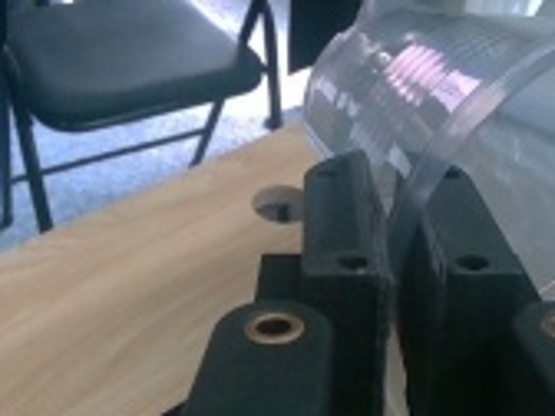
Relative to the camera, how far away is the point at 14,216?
57.68 inches

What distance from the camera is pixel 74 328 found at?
17.71 inches

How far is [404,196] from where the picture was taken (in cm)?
9.6

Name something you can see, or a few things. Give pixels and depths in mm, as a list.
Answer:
- black folding chair [123, 8]: 1254 mm

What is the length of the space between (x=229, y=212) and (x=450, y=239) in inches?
18.39

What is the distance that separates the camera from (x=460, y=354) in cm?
8.1

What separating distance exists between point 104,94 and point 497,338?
3.258 ft

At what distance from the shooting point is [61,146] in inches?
62.05

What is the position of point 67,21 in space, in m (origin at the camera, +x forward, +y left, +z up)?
(1.197, 0.347, 0.311)

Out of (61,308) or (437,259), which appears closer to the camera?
(437,259)

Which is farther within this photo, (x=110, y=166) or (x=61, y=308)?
(x=110, y=166)

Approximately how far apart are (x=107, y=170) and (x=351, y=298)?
1.545 meters

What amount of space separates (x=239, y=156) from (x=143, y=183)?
3.177ft

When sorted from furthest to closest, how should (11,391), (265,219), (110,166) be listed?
(110,166)
(265,219)
(11,391)

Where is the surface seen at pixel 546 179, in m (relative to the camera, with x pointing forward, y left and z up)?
(0.185, -0.071, 0.007)

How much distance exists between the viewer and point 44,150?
1.558 m

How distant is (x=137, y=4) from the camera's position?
126.6cm

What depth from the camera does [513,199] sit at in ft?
0.607
